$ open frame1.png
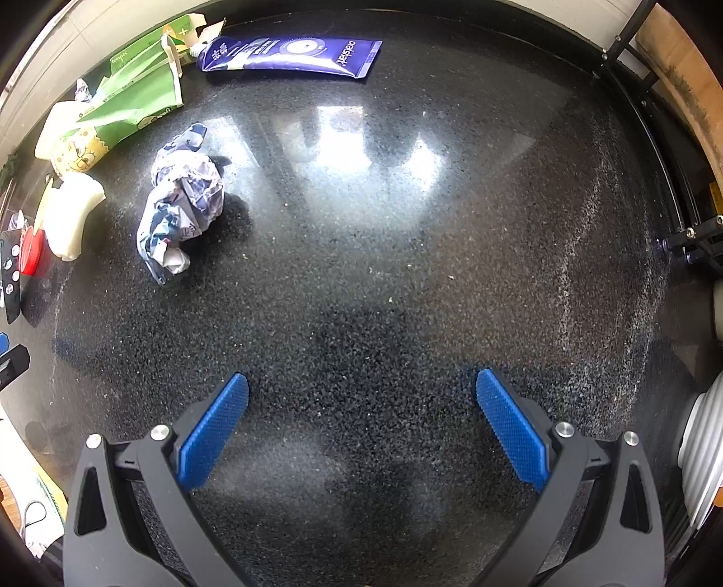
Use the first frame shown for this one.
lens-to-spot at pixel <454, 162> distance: 5.1 in.
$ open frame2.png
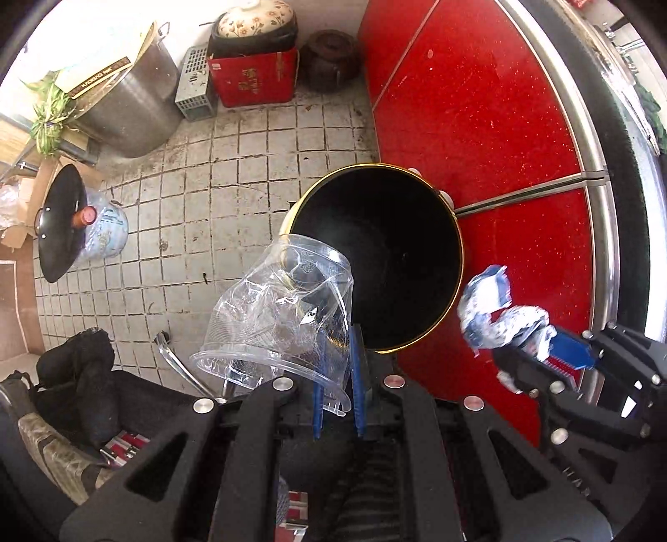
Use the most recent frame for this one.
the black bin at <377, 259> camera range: 19.1 in.
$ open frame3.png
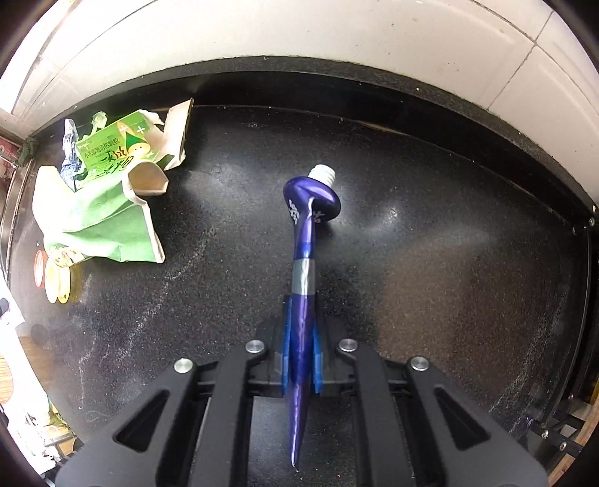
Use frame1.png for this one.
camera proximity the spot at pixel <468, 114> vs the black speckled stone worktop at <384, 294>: The black speckled stone worktop at <384, 294>.
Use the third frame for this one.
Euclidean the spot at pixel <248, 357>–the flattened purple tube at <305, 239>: 2.1 in.
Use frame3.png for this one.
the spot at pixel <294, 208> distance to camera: 4.1 in.
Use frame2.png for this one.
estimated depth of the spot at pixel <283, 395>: 2.8 in.
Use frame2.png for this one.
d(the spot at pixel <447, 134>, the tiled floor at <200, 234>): 28.1 in.
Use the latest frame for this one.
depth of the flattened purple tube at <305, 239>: 3.8 in.
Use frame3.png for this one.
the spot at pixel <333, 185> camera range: 5.5 in.
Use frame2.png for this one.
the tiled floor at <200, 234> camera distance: 28.2 in.
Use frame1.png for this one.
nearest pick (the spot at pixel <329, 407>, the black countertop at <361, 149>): The spot at pixel <329, 407>.
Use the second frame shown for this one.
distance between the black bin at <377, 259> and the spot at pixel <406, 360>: 12.0 in.
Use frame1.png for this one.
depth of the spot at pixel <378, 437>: 4.2 in.
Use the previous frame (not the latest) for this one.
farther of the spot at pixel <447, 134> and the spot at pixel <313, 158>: The spot at pixel <313, 158>.
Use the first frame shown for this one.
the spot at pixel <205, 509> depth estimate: 3.7 in.
